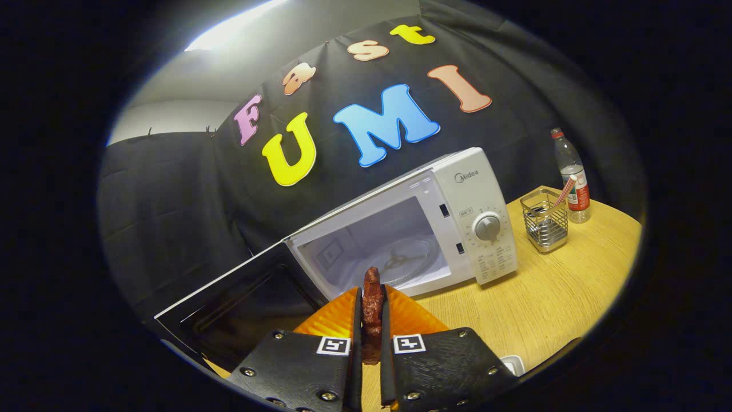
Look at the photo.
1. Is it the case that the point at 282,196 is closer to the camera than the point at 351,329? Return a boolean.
false
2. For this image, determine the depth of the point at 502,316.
17.3 cm
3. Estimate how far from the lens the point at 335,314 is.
9.7 cm
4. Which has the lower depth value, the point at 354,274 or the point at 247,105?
the point at 354,274
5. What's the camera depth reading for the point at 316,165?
71.9 cm
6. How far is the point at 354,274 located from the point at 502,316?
35.1 cm
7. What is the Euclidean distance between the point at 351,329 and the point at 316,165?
73.6 cm
